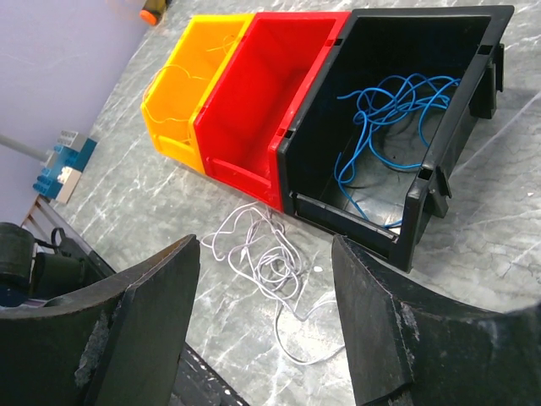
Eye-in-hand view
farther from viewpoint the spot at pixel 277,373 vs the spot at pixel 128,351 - the spot at pixel 277,373
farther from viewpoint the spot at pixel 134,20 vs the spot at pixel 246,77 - the spot at pixel 134,20
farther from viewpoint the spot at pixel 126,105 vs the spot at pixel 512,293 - the spot at pixel 126,105
